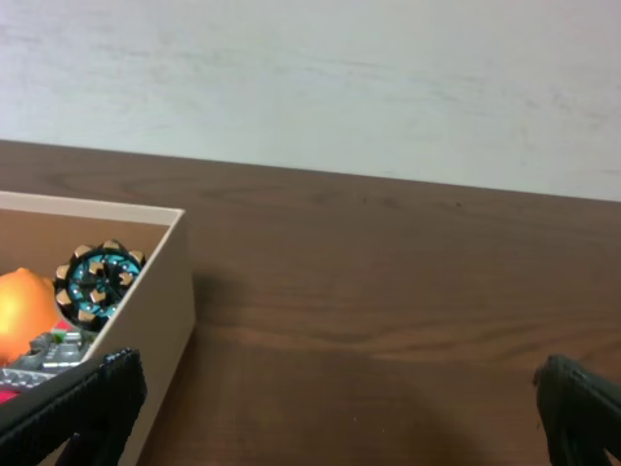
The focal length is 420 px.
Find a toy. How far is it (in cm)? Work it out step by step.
Location: (98, 273)
Edges: (67, 319), (117, 241)
Size in pixels = √((117 − 67)² + (319 − 241)²) = 93 px
Real size ≈ 4.8 cm
Depth = focal length × real size ÷ size in pixels = 420 × 4.8 ÷ 93 = 21.7 cm
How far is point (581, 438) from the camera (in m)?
0.083
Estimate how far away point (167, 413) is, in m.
0.261
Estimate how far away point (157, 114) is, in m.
0.576
